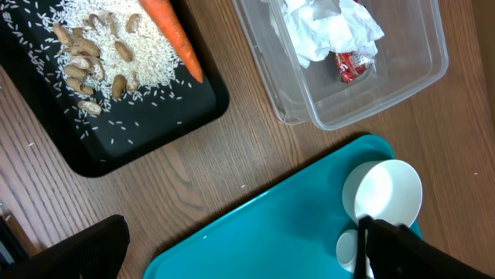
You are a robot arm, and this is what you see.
The off-center distance of the teal tray at (271, 241) from the gripper centerline is 1.4 in to the right.
Comparing distances from the fingertips to the white cup at (382, 192) and to the black tray at (168, 120), the shorter one belongs to the black tray.
Ignoring sideways offset, the carrot is ahead of the fingertips along the tool axis by 9.2 in.
The TCP must translate sideways to align with the carrot, by 3.4 in to the left.
Looking through the wrist camera, the vertical separation between the gripper's forward line and the carrot is 2.6 in up.
